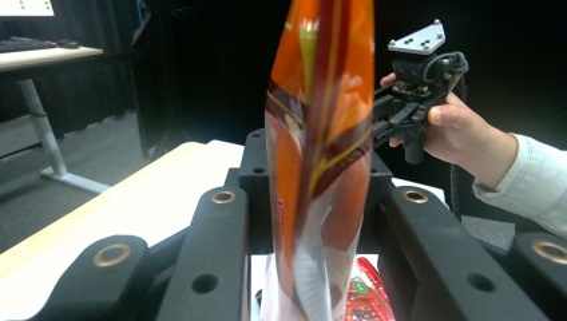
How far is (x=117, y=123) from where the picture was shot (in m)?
2.358

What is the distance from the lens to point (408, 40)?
12.81 inches

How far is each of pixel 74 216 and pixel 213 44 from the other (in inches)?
40.27

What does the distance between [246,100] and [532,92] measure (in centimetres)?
101.0

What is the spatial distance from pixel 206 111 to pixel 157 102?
262mm

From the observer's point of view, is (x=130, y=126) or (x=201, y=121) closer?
(x=201, y=121)

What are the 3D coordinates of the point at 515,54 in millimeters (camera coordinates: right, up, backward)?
(673, 310, -835)

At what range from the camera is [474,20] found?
844mm

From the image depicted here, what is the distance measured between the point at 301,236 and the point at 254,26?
1224 millimetres

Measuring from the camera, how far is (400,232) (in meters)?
0.070

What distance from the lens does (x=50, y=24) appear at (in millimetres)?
1677

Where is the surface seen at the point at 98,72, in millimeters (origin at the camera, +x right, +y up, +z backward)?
(-1408, 671, -2192)

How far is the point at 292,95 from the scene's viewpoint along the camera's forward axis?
6.1 centimetres

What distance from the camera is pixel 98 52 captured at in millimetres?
1205

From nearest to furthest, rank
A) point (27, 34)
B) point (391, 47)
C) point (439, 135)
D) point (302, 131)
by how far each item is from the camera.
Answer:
point (302, 131)
point (391, 47)
point (439, 135)
point (27, 34)

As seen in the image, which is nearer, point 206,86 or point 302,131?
point 302,131

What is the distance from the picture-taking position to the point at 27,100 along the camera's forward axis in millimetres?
1404

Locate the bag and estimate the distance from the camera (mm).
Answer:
[320, 134], 60 mm
